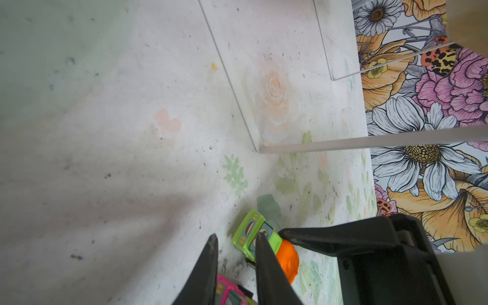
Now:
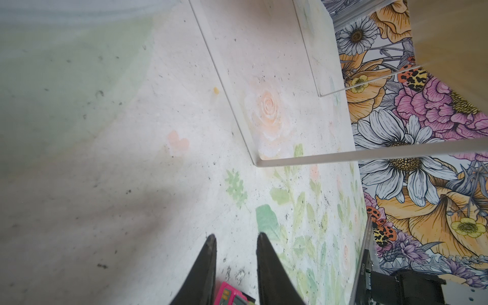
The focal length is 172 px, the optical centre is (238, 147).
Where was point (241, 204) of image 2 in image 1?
[240, 193]
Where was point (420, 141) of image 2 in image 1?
[442, 131]
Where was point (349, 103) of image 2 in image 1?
[364, 89]
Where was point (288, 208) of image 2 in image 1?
[293, 198]
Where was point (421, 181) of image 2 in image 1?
[439, 174]
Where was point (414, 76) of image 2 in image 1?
[440, 59]
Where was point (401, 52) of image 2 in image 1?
[427, 32]
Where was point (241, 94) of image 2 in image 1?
[243, 73]
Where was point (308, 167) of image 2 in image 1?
[317, 156]
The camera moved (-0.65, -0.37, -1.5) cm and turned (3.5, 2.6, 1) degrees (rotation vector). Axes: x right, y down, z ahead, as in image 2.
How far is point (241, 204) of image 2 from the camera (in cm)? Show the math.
Same point in image 1: (240, 193)
Lens distortion: small
Corrected for the turn = (240, 193) rotated by (-3.5, -2.6, -1) degrees = (233, 205)
Parallax in x = 233 − 241 = -8 px, too small to triangulate
Estimated depth ≈ 15.8 cm
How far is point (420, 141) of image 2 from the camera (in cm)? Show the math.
Same point in image 1: (442, 131)
Lens distortion: small
Corrected for the turn = (442, 131) rotated by (-3.5, -2.6, -1) degrees = (423, 139)
Parallax in x = 423 − 420 = 3 px, too small to triangulate
Estimated depth ≈ 58.2 cm
